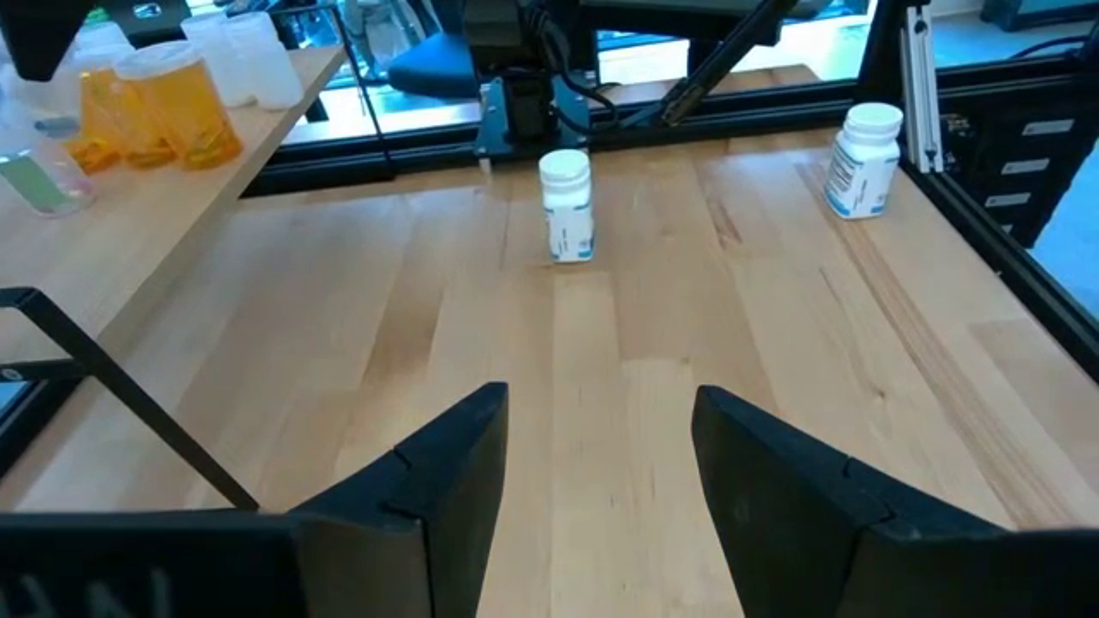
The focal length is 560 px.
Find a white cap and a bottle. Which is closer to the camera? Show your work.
White cap: pixel (158, 59), depth ≈ 32.2 cm
Bottle: pixel (864, 151), depth ≈ 43.6 cm
Compare the depths: 32.2 < 43.6
Closer to the camera: white cap
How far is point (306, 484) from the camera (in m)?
0.348
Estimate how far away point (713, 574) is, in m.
0.279
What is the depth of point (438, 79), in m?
2.082
